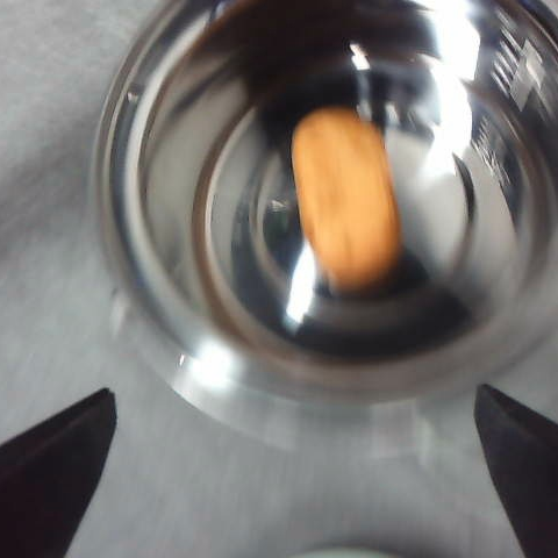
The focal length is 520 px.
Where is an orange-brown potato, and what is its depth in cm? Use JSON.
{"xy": [349, 217], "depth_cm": 25.8}
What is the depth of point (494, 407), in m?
0.11
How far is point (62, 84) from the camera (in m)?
0.43
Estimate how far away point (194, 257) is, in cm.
29.1
